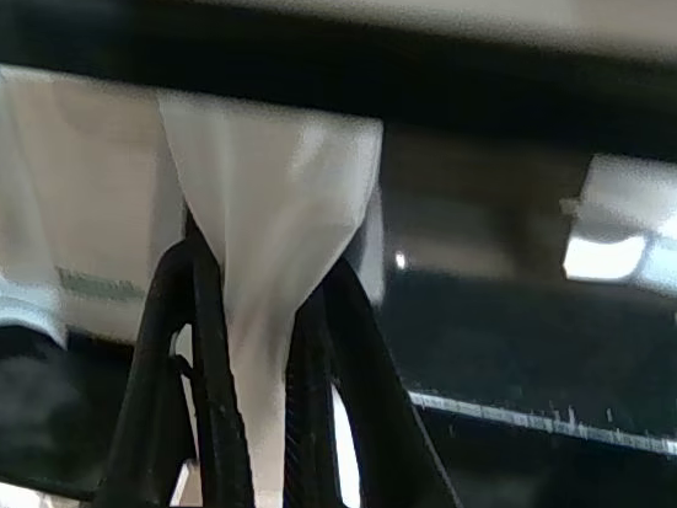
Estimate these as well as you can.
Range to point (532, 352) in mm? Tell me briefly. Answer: The camera depth at point (532, 352) is 182 millimeters.
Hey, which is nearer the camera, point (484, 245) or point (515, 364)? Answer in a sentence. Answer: Of the two, point (484, 245) and point (515, 364), the one nearest the camera is point (484, 245).
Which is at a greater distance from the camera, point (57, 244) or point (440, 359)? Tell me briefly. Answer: For point (57, 244) versus point (440, 359), the deeper object is point (440, 359).
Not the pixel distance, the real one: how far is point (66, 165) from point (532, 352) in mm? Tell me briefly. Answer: The Euclidean distance from point (66, 165) to point (532, 352) measures 106 millimeters.
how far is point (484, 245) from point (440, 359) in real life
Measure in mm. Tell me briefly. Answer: As the crow flies, point (440, 359) to point (484, 245) is 38 millimeters.
